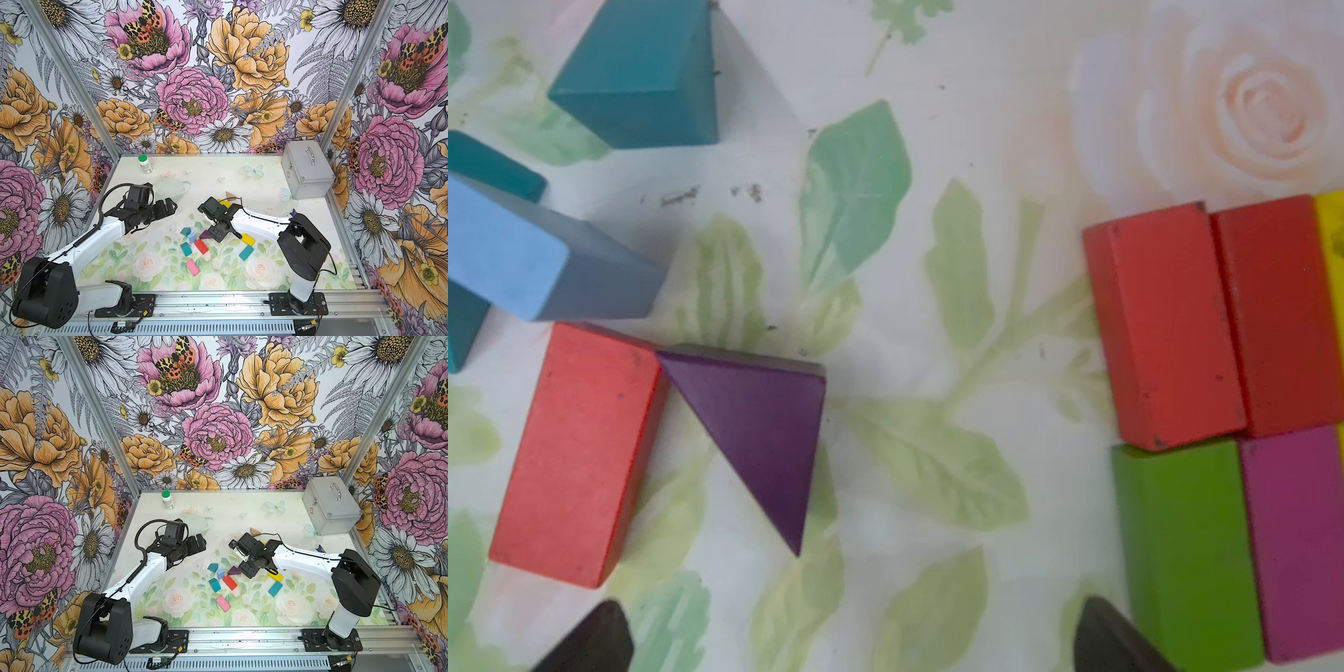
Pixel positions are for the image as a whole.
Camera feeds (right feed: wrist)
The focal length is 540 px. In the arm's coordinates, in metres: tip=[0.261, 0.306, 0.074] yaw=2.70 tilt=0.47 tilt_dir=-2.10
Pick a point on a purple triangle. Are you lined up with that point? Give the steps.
Purple triangle: at (760, 425)
Going straight down, the gripper lands at: (842, 500)
Offset right in the picture ~ -0.021 m
Offset up in the picture ~ 0.026 m
Picture right, in the arm's axes = (cos(yaw), sin(yaw)) = (cos(2.70), sin(2.70)) = (-0.904, 0.427)
Picture up, in the arm's axes = (-sin(yaw), cos(yaw)) = (-0.427, -0.904)
Move = offset right * picture right + offset up * picture up = -0.021 * (-0.904, 0.427) + 0.026 * (-0.427, -0.904) = (0.008, -0.032) m
New position = tip + move = (0.261, 0.306) + (0.008, -0.032) = (0.269, 0.274) m
Length of the move = sqrt(0.008**2 + (-0.032)**2) = 0.033 m
Lined up (within 0.02 m)? 0.033 >= 0.02, so no
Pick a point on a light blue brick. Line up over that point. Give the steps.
Light blue brick: at (481, 243)
Going straight down, the gripper lands at: (842, 500)
Offset right in the picture ~ -0.066 m
Offset up in the picture ~ 0.062 m
Picture right, in the arm's axes = (cos(yaw), sin(yaw)) = (cos(2.70), sin(2.70)) = (-0.904, 0.427)
Picture up, in the arm's axes = (-sin(yaw), cos(yaw)) = (-0.427, -0.904)
Move = offset right * picture right + offset up * picture up = -0.066 * (-0.904, 0.427) + 0.062 * (-0.427, -0.904) = (0.033, -0.084) m
New position = tip + move = (0.261, 0.306) + (0.033, -0.084) = (0.294, 0.222) m
Length of the move = sqrt(0.033**2 + (-0.084)**2) = 0.090 m
Lined up to begin with (within 0.02 m)? 0.090 >= 0.02, so no
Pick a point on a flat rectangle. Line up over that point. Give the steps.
Flat rectangle: at (1275, 410)
Going straight down, the gripper lands at: (842, 500)
Offset right in the picture ~ 0.120 m
Offset up in the picture ~ 0.028 m
Picture right, in the arm's axes = (cos(yaw), sin(yaw)) = (cos(2.70), sin(2.70)) = (-0.904, 0.427)
Picture up, in the arm's axes = (-sin(yaw), cos(yaw)) = (-0.427, -0.904)
Move = offset right * picture right + offset up * picture up = 0.120 * (-0.904, 0.427) + 0.028 * (-0.427, -0.904) = (-0.120, 0.026) m
New position = tip + move = (0.261, 0.306) + (-0.120, 0.026) = (0.141, 0.332) m
Length of the move = sqrt((-0.120)**2 + 0.026**2) = 0.123 m
Lined up to begin with (within 0.02 m)? 0.123 >= 0.02, so no
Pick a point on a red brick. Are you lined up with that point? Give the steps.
Red brick: at (579, 454)
Going straight down, the gripper lands at: (842, 500)
Offset right in the picture ~ -0.069 m
Offset up in the picture ~ 0.016 m
Picture right, in the arm's axes = (cos(yaw), sin(yaw)) = (cos(2.70), sin(2.70)) = (-0.904, 0.427)
Picture up, in the arm's axes = (-sin(yaw), cos(yaw)) = (-0.427, -0.904)
Move = offset right * picture right + offset up * picture up = -0.069 * (-0.904, 0.427) + 0.016 * (-0.427, -0.904) = (0.056, -0.044) m
New position = tip + move = (0.261, 0.306) + (0.056, -0.044) = (0.317, 0.262) m
Length of the move = sqrt(0.056**2 + (-0.044)**2) = 0.071 m
Lined up (within 0.02 m)? 0.071 >= 0.02, so no
